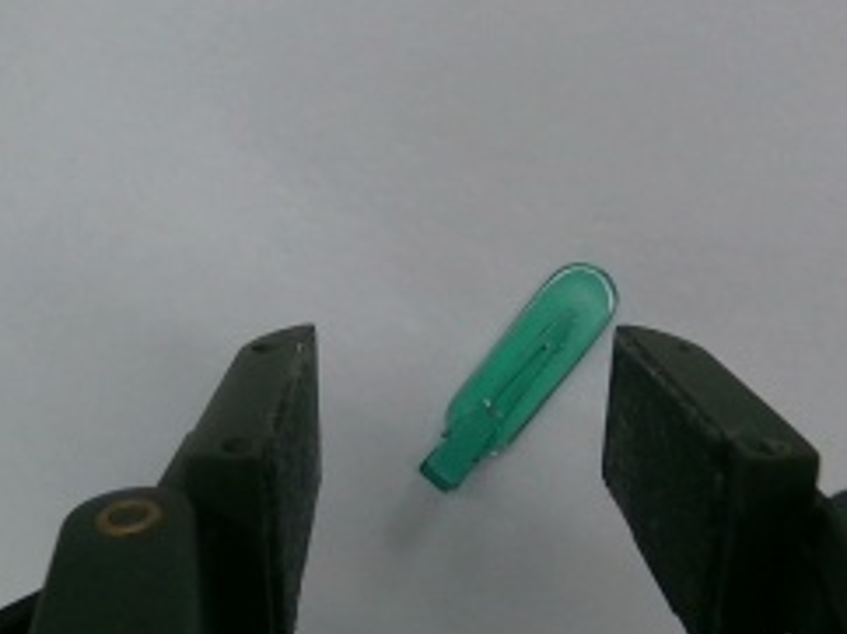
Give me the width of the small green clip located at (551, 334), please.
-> 1.5 cm
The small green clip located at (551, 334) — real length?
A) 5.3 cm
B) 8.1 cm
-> A
